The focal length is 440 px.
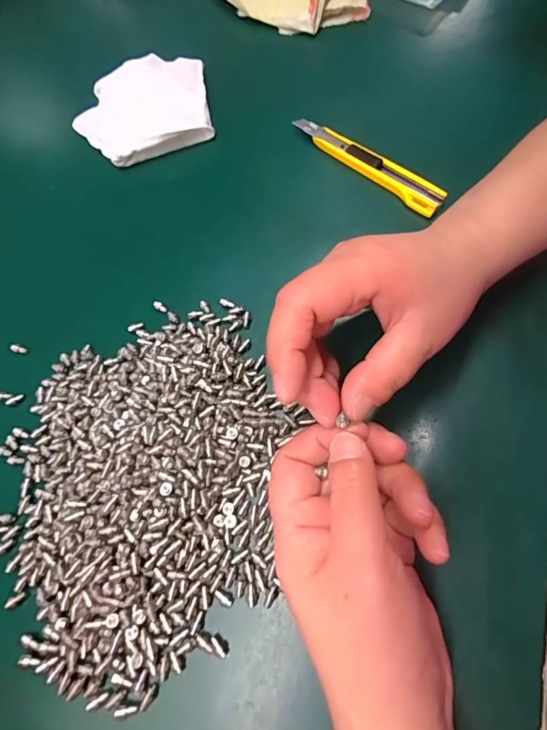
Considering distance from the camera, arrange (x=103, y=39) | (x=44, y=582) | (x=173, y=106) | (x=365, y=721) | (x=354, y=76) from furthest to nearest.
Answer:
(x=103, y=39) > (x=354, y=76) > (x=173, y=106) > (x=44, y=582) > (x=365, y=721)

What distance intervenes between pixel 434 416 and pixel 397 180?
16.9 cm

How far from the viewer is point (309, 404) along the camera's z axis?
0.206 metres

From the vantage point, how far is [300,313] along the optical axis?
0.181m

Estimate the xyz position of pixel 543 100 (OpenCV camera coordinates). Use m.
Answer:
(0.255, -0.249, 0.364)

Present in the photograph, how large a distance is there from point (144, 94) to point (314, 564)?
14.60 inches

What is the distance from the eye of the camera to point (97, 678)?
0.241m

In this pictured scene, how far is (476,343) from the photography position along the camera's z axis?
26.1cm

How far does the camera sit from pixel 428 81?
388 millimetres

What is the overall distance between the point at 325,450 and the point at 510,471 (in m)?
0.105

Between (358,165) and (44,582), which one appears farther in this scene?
(358,165)

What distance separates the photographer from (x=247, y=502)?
25.5 cm

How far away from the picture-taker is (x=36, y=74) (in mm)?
517

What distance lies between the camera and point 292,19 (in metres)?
0.370

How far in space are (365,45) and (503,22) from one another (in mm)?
128

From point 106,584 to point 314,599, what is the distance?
118mm

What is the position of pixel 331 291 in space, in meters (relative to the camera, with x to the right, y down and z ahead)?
(0.025, -0.032, 0.182)

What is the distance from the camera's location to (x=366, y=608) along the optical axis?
170mm

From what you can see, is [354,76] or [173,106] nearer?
[173,106]

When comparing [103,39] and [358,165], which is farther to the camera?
[103,39]

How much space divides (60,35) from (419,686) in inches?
26.88

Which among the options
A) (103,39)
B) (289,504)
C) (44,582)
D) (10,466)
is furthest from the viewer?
(103,39)

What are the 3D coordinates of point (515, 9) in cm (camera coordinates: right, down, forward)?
(22.7, -33.2, 35.3)
